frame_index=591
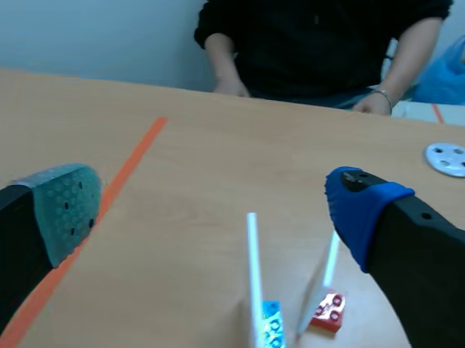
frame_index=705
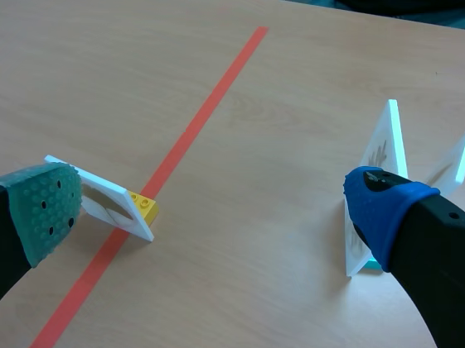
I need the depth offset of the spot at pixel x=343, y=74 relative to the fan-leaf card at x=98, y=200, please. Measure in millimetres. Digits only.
157
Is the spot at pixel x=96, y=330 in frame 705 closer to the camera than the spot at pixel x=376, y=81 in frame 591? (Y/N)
Y.
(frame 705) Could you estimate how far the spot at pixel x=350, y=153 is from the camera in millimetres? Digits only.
397
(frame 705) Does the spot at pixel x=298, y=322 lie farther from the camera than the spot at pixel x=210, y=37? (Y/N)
N.
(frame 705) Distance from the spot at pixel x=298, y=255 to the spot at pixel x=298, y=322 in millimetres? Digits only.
65
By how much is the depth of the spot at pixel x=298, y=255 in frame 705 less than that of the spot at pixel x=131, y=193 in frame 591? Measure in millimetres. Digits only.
123
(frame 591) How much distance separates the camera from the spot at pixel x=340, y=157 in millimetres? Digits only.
502
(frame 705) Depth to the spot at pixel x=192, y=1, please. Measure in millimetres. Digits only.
625
